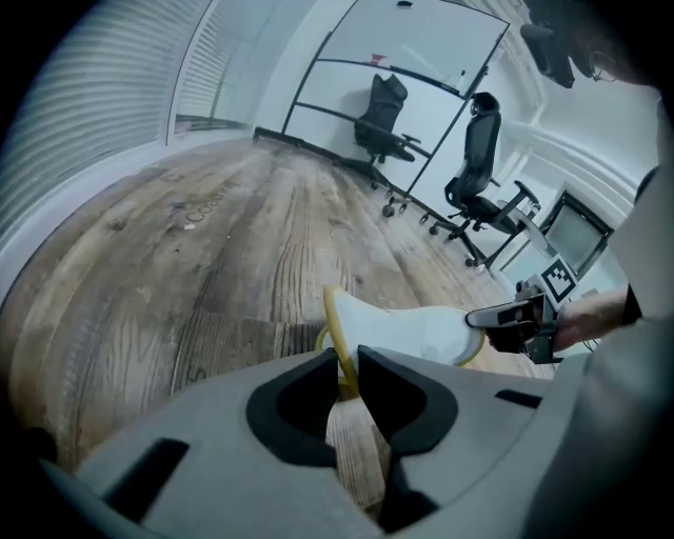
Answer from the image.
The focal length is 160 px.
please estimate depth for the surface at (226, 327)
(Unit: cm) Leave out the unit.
14
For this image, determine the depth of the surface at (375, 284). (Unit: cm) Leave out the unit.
30
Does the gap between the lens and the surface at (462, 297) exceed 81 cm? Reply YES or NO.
NO
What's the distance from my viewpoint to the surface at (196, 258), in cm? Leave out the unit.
17
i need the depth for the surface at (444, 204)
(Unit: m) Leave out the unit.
2.07
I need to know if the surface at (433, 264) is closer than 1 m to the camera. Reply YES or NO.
YES
